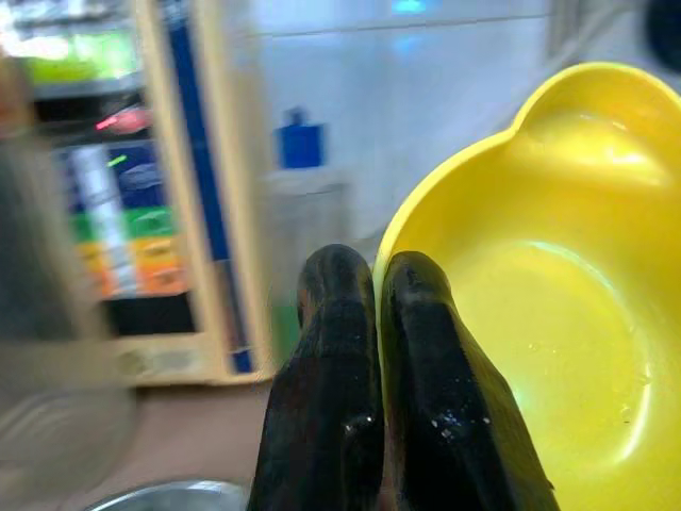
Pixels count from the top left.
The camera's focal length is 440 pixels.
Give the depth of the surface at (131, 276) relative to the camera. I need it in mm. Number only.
279

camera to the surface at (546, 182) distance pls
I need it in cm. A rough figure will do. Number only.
14

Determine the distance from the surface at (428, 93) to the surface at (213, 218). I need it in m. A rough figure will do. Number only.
0.26

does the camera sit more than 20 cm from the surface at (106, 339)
yep

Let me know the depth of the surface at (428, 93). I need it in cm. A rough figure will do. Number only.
42

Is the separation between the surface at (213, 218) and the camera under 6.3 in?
nope

